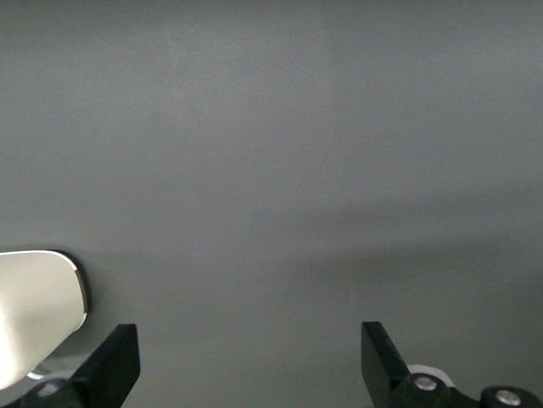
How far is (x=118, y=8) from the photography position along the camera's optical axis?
0.514 m

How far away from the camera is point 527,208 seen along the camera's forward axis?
546mm

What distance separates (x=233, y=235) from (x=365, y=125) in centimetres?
24.7

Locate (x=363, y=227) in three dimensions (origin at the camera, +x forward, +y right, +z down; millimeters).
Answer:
(559, 135, 35)

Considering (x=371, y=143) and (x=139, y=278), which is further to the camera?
(x=139, y=278)

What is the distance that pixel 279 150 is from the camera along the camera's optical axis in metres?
0.543

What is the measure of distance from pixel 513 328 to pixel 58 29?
79.5 centimetres

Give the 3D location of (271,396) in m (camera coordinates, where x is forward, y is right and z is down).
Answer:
(0.618, -0.001, 0.312)

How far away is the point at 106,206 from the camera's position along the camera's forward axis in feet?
1.861

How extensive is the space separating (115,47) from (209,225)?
0.916ft

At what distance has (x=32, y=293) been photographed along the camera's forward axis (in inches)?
18.88

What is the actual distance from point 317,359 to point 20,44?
2.070 feet

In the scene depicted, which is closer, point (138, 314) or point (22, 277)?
point (22, 277)

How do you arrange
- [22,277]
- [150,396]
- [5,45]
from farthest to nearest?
[150,396], [5,45], [22,277]

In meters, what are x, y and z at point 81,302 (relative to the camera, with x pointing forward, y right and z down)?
(0.570, -0.283, 0.147)

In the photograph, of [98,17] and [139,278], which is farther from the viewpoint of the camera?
[139,278]

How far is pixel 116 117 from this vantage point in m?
0.542

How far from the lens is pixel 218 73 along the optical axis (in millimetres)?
526

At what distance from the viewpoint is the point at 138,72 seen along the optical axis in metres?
0.529

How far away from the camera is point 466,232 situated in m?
0.556

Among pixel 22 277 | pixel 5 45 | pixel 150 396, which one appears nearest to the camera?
pixel 22 277

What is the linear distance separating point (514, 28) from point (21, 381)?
2.995ft

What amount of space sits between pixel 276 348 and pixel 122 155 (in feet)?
1.227
